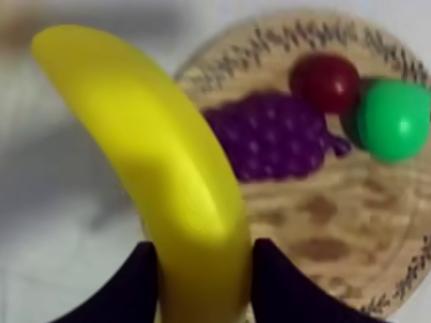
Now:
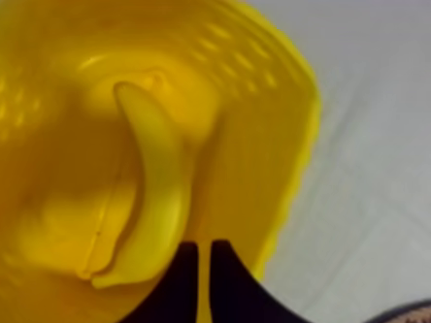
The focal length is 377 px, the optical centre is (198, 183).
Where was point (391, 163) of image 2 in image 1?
out of view
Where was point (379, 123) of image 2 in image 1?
out of view
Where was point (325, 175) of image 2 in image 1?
out of view
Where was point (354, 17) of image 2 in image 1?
out of view
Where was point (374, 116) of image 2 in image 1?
out of view
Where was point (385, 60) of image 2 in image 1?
out of view
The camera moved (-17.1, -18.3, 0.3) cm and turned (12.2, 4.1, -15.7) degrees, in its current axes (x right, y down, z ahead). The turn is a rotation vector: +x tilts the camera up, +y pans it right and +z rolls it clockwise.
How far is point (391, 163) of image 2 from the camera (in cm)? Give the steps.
Same point in image 1: out of view, so can't triangulate
Estimated depth ≈ 32.7 cm
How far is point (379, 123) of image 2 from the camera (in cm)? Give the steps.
Same point in image 1: out of view, so can't triangulate
Estimated depth ≈ 32.3 cm
